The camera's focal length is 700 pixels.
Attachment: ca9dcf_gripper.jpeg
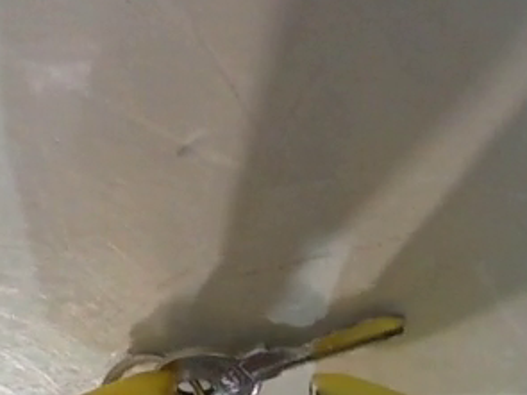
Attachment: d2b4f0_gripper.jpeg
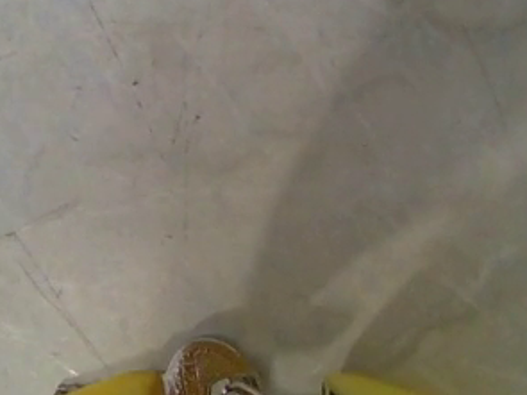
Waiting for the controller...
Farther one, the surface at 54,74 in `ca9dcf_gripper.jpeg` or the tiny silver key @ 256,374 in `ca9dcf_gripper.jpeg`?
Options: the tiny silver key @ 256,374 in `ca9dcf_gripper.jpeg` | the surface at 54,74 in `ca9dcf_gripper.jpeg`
the tiny silver key @ 256,374 in `ca9dcf_gripper.jpeg`
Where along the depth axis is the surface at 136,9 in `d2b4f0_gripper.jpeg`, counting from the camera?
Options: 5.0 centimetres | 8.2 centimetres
8.2 centimetres
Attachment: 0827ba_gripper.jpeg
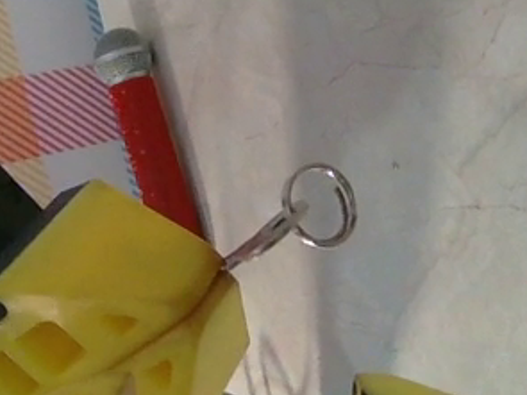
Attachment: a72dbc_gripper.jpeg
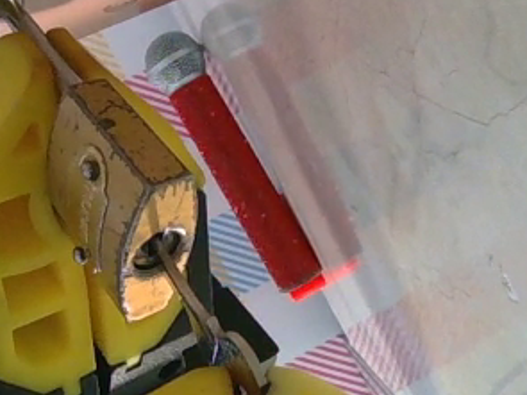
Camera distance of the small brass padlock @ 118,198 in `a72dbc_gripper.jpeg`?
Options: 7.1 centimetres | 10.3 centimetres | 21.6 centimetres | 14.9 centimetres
10.3 centimetres
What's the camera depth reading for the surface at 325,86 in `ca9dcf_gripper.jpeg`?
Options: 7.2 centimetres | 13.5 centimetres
7.2 centimetres
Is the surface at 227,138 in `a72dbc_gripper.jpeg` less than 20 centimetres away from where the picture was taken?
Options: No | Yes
No
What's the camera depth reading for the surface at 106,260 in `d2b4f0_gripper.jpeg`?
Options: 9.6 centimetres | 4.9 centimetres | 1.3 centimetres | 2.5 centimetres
9.6 centimetres
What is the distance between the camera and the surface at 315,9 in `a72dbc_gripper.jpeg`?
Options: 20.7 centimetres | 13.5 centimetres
20.7 centimetres
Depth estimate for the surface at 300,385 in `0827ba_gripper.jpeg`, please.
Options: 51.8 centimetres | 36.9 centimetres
51.8 centimetres
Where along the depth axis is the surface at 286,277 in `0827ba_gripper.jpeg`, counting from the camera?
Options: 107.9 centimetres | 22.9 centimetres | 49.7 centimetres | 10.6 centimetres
49.7 centimetres
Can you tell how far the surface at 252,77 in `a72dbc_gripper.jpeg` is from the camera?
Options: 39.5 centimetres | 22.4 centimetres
39.5 centimetres
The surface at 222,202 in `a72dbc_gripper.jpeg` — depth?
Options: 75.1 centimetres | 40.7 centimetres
75.1 centimetres
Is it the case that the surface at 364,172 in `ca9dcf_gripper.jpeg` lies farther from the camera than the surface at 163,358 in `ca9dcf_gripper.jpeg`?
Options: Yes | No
No
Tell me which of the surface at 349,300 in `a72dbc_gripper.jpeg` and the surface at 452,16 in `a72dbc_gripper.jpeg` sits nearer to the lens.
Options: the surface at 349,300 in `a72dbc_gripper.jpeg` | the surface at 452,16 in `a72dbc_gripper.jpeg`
the surface at 452,16 in `a72dbc_gripper.jpeg`
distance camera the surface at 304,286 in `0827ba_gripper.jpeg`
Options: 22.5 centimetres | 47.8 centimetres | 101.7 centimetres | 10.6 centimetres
47.8 centimetres
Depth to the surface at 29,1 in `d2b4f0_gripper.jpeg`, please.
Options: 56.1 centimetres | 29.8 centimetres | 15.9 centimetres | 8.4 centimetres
8.4 centimetres
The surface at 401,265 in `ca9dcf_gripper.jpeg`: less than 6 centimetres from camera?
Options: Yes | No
No
